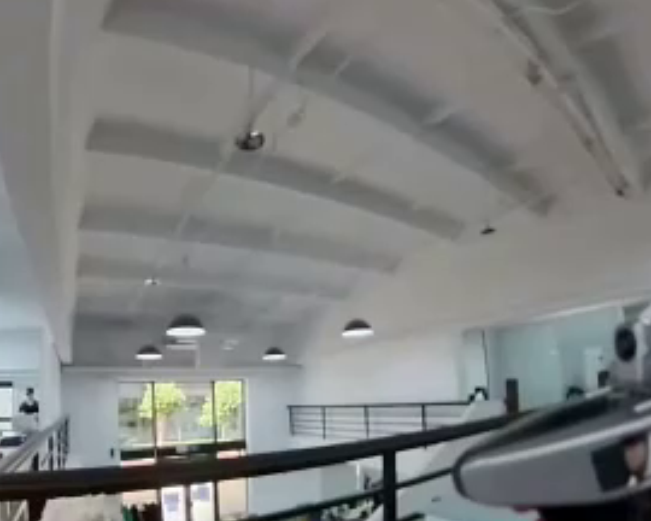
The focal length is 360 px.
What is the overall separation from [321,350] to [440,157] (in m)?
4.71

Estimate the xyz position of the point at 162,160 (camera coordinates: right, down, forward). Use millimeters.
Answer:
(-1553, -1063, 3457)

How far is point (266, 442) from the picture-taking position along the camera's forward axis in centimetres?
623.3

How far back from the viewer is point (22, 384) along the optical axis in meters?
4.58

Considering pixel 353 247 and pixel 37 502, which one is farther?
pixel 353 247

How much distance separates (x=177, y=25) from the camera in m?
2.25

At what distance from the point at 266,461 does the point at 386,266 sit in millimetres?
6096

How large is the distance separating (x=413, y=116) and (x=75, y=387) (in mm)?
6432

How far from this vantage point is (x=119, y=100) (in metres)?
2.88

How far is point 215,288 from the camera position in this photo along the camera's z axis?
19.870ft

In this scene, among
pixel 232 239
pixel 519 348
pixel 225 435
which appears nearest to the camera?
pixel 232 239

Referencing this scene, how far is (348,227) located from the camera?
19.496 feet

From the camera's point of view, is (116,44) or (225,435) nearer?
(116,44)

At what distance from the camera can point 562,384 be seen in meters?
6.14

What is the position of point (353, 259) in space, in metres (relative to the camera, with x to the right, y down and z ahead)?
(0.479, -0.025, 6.526)

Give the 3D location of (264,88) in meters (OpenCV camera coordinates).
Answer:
(-0.464, -1.486, 3.110)

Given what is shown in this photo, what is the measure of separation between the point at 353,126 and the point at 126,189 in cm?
261.5

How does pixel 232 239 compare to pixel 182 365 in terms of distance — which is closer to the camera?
pixel 232 239

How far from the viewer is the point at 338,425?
6624 mm

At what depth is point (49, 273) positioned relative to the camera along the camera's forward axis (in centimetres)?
213.9

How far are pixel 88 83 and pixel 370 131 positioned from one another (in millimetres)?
2662

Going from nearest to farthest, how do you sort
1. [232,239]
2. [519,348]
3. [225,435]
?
[232,239]
[225,435]
[519,348]

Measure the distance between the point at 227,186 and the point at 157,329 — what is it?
11.164 ft
